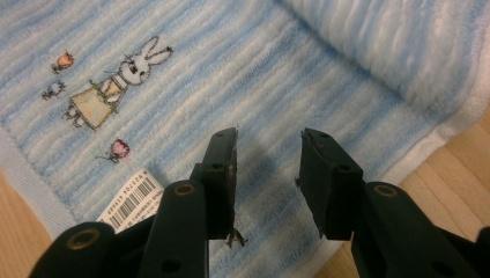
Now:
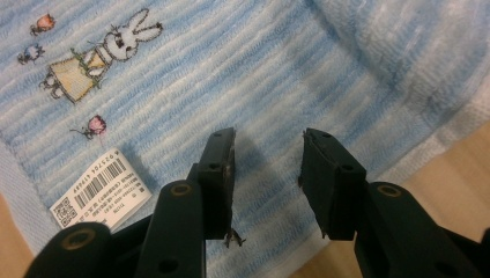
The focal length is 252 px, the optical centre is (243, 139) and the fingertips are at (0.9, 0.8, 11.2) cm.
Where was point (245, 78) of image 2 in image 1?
[256, 89]
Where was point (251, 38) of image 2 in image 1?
[259, 51]
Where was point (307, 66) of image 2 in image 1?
[314, 73]
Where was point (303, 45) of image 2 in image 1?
[308, 55]
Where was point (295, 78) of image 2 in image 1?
[303, 85]
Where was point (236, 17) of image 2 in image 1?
[242, 33]
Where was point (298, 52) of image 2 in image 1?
[304, 62]
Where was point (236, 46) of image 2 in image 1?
[245, 59]
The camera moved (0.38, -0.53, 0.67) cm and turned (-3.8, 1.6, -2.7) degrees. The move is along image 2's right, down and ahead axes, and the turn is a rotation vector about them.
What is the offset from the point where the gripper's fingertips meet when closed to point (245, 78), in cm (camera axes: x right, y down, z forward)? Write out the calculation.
In image 1: (256, 89)
Lens distortion: small
Corrected for the turn = (256, 89) rotated by (3.8, -1.6, 2.7) degrees = (252, 72)
Shift in x = 252 - 245 = 7 px, too small to triangulate
Depth by eye: about 11.8 cm
Right of the camera = (x - centre x) * depth / focal length = (245 - 243) * 11.8 / 252 = 0.1 cm
Down from the camera = (y - centre y) * depth / focal length = (78 - 139) * 11.8 / 252 = -2.9 cm
From the fingertips = (right, down, depth) - fingertips = (0.1, -2.9, 11.8) - (0.9, 0.8, 11.2) = (-0.8, -3.7, 0.6) cm
Between the fingers? no
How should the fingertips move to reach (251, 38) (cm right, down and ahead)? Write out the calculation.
In image 1: (259, 51)
Lens distortion: small
Corrected for the turn = (259, 51) rotated by (3.8, -1.6, 2.7) degrees = (257, 33)
Shift in x = 257 - 251 = 6 px, too small to triangulate
Depth by eye: about 12.1 cm
Right of the camera = (x - centre x) * depth / focal length = (251 - 243) * 12.1 / 252 = 0.4 cm
Down from the camera = (y - centre y) * depth / focal length = (38 - 139) * 12.1 / 252 = -4.8 cm
From the fingertips = (right, down, depth) - fingertips = (0.4, -4.8, 12.1) - (0.9, 0.8, 11.2) = (-0.5, -5.6, 0.9) cm
Between the fingers? no
